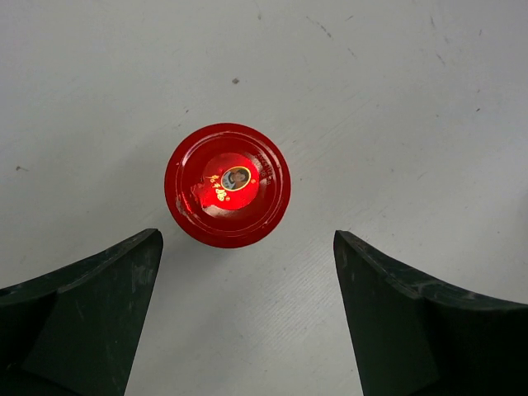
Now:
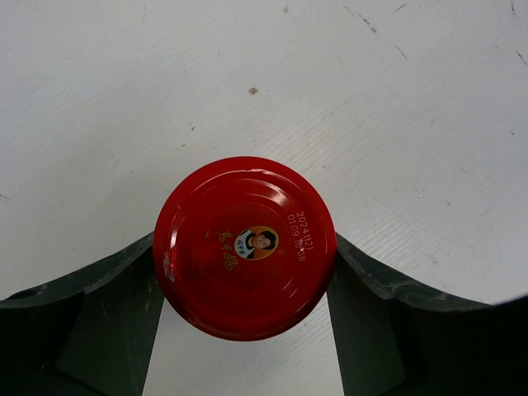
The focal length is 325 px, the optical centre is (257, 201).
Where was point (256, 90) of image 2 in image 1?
[237, 80]
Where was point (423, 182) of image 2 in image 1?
[372, 153]
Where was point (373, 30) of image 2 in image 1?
[329, 35]
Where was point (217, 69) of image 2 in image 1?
[205, 63]
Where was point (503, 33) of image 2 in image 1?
[426, 40]
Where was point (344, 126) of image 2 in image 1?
[309, 109]
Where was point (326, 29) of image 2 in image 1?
[292, 33]
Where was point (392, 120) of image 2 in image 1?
[346, 105]
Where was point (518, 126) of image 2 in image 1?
[441, 110]
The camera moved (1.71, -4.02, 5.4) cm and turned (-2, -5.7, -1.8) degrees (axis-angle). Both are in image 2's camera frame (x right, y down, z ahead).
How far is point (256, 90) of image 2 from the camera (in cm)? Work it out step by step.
Same point in image 1: (237, 80)
Lens distortion: small
Corrected for the turn = (237, 80) rotated by (2, 5.7, 1.8) degrees = (273, 67)
Shift in y = 67 − 90 = -23 px
Pixels from centre = 67 − 201 = -134 px
Depth = (focal length × move down − pixels from centre × move ahead) / shift = (325 × (-4.02) − (-134) × 5.4) / (-23) = (-1306.5 − (-723.6)) / (-23) = -582.9 / (-23) = 25.3 cm
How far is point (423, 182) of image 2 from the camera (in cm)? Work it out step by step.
Same point in image 1: (372, 153)
Lens distortion: small
Corrected for the turn = (372, 153) rotated by (2, 5.7, 1.8) degrees = (412, 143)
Shift in y = 143 − 182 = -39 px
Pixels from centre = 143 − 201 = -58 px
Depth = (focal length × move down − pixels from centre × move ahead) / shift = (325 × (-4.02) − (-58) × 5.4) / (-39) = (-1306.5 − (-313.2)) / (-39) = -993.3 / (-39) = 25.5 cm
